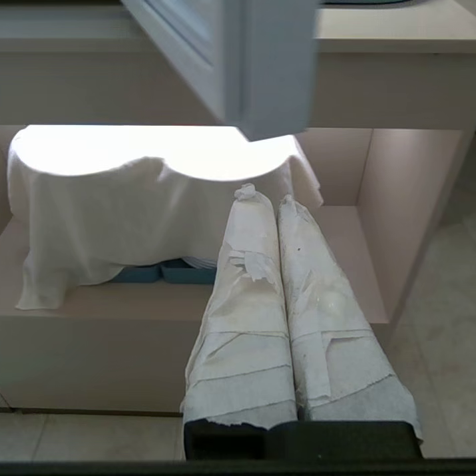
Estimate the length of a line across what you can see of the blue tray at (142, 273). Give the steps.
Real size ~ 9.2 cm
Edge pixels: (115, 277), (160, 272)
Size in pixels = sqrt((160 - 115)**2 + (277 - 272)**2) = 45 px
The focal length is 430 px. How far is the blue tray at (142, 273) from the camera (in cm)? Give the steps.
Depth = focal length * real size / size in pixels = 430 * 9.2 / 45 = 87.9 cm
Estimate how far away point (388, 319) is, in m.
0.82
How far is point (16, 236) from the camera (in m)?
0.98
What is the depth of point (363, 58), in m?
0.48
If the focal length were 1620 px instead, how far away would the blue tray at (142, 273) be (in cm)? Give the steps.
Depth = focal length * real size / size in pixels = 1620 * 9.2 / 45 = 331.2 cm
